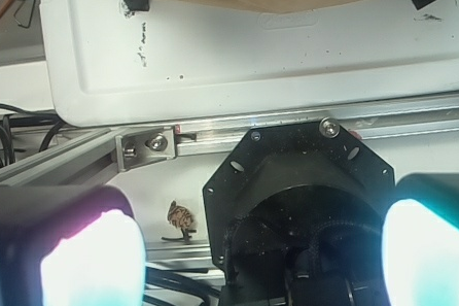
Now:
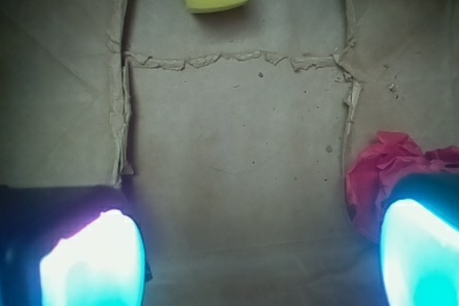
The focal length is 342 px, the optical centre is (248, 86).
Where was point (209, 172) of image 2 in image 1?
out of view
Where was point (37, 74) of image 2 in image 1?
out of view
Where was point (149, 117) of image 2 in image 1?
out of view
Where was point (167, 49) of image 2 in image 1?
out of view
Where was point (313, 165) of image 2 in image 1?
out of view
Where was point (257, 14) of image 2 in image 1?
out of view
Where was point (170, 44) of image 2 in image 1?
out of view
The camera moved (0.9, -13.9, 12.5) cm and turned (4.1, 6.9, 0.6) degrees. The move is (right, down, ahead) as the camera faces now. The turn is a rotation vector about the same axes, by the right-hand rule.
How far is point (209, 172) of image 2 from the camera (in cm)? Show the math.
In image 1: out of view, so can't triangulate
Estimated depth ≈ 15.5 cm
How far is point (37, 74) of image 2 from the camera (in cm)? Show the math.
In image 1: out of view, so can't triangulate
Estimated depth ≈ 14.8 cm
